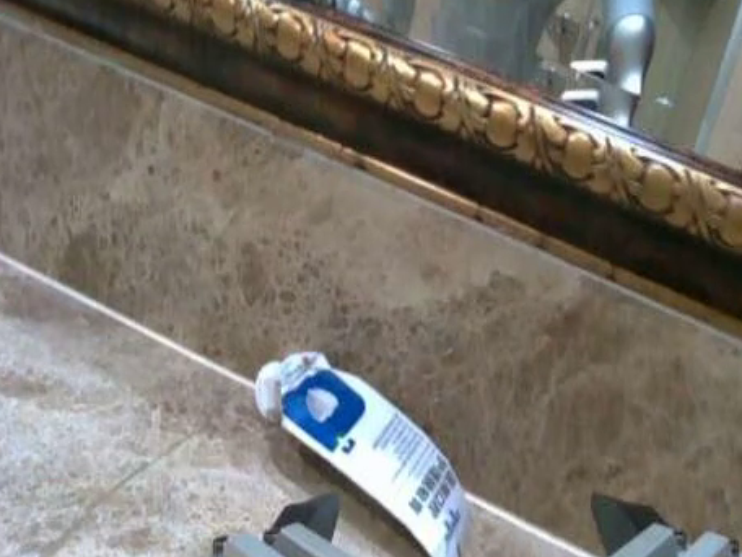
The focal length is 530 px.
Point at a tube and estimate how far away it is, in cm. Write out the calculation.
Position in the image: (357, 430)
Edges: (349, 480), (406, 415)
Size in the image = √((406 − 349)² + (480 − 415)²) = 86 px
True size ≈ 4.8 cm
Depth = focal length × true size ÷ size in the image = 530 × 4.8 ÷ 86 = 29.6 cm
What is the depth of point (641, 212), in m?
0.26
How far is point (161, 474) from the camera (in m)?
0.27
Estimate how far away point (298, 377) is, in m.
0.31
